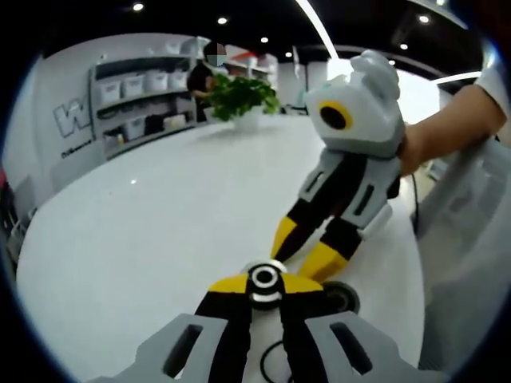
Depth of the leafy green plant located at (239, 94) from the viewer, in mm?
It's 634mm away.

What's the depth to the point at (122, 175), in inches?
I'd say 15.6in.

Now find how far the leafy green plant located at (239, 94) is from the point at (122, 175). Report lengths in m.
0.562m

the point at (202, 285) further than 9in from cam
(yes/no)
no

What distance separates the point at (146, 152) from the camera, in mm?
Looks like 620mm.

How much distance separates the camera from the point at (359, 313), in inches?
Somewhere near 3.9in.

